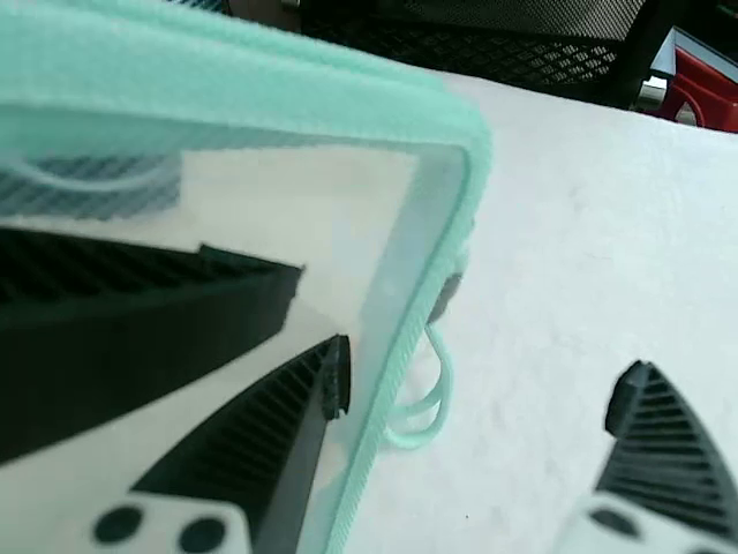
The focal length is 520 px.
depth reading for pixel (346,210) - 34.5cm.
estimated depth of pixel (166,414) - 26.0cm.
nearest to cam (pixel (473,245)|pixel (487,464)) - Pixel (487,464).
